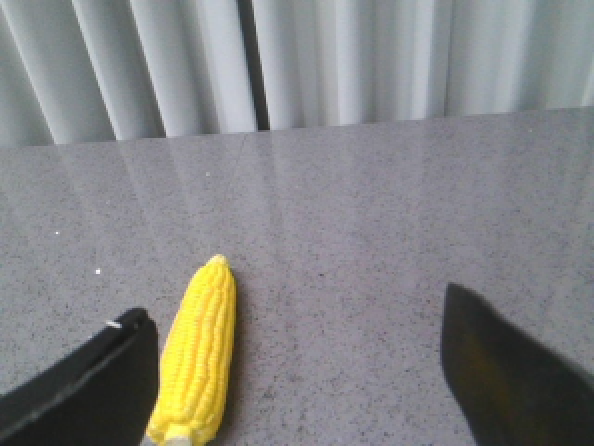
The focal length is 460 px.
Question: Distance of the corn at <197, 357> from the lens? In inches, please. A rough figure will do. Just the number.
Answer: 12

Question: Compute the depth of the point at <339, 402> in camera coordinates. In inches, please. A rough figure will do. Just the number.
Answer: 13

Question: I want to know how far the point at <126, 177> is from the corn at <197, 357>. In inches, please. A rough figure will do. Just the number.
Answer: 16

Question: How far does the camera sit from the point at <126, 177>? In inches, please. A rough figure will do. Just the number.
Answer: 26

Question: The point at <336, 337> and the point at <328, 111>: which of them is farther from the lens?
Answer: point at <328, 111>

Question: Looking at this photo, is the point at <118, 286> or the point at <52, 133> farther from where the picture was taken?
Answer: point at <52, 133>

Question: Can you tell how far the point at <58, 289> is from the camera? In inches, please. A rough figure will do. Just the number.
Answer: 18

